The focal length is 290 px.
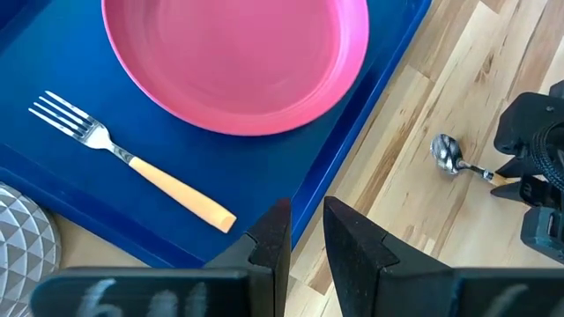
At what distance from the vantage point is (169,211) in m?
0.27

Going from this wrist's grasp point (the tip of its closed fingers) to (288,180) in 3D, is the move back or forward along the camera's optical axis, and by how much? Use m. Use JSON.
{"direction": "forward", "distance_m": 0.187}

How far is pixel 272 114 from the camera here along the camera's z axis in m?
0.28

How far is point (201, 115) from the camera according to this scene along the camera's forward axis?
0.839ft

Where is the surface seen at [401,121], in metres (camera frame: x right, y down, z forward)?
(0.138, -0.046, 0.334)

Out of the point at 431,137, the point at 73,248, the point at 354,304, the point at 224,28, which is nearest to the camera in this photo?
the point at 354,304

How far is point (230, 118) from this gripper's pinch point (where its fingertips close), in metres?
0.18

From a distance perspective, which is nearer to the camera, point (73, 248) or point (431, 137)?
point (73, 248)

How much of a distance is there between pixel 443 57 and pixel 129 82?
366mm

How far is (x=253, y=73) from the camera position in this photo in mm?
291

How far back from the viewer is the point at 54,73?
26.4 cm

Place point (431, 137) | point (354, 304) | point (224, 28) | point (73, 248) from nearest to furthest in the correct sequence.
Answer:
1. point (354, 304)
2. point (73, 248)
3. point (224, 28)
4. point (431, 137)

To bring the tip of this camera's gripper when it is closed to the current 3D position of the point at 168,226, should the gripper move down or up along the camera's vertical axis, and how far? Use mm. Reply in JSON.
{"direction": "down", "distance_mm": 43}

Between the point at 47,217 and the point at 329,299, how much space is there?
270mm

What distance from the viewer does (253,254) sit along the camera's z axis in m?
0.06

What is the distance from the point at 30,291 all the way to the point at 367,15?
0.38 metres

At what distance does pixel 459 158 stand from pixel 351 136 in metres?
0.14

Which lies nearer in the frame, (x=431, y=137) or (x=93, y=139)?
(x=93, y=139)

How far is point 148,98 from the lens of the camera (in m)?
0.28

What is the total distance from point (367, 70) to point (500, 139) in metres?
0.15

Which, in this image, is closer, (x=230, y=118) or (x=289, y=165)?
(x=230, y=118)

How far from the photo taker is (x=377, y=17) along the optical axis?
0.34 m

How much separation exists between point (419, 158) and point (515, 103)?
0.11 m

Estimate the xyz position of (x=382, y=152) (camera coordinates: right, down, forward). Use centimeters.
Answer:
(11.3, -1.0, 32.5)

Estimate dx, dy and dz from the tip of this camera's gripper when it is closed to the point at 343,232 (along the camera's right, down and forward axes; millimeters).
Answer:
(6, 1, -30)

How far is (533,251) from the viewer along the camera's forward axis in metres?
0.35

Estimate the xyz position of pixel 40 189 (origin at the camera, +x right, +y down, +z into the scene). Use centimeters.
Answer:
(-20.4, 2.4, 23.6)
